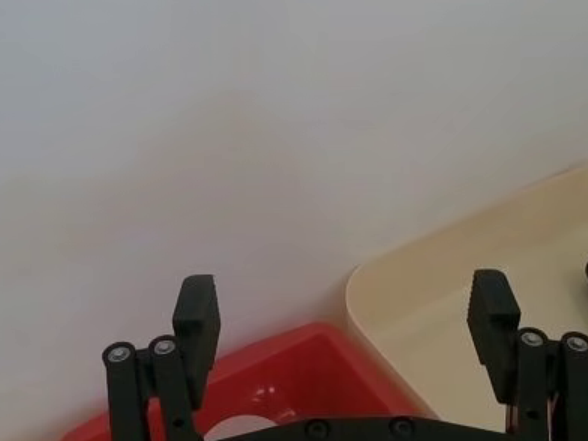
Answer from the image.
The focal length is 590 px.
### If you measured from the camera, would the spot at pixel (x=212, y=215) or the spot at pixel (x=9, y=270) be closer?
The spot at pixel (x=9, y=270)

### I'd like the distance from the camera to the spot at pixel (x=338, y=45). Report lengths in centimetres. No need to be exact. Write numbers in words.
Thirty-one centimetres

### How far off is the spot at pixel (x=437, y=231) from whoever took this picture, in centimetres? No need to be exact. Write numbers in words.
Forty-seven centimetres

### Find the distance between the spot at pixel (x=120, y=27) and the camera. Report lengths in centimetres. No need to be exact. Write numbers in words.
Twenty-five centimetres

### What's the depth of the spot at pixel (x=366, y=252) in this frame, in centimetres? No need to be exact. Write numbers in words.
Forty-three centimetres

### How far away does the spot at pixel (x=359, y=437) sit from the point where this was shot, in centimetres? No need to be exact. Write numbers in words.
Eleven centimetres

